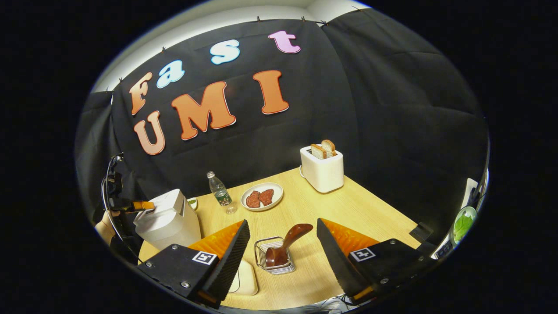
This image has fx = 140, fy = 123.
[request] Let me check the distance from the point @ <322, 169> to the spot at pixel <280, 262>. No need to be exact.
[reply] about 377 millimetres
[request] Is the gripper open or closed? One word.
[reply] Open
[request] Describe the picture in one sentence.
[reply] A fisheye view shows a gripper with orange fingers over a wooden table holding a white toaster with bread, a plate of reddish-brown food, a bottle and other items, with colorful letters reading "Fast UMI" on a black curtain behind.
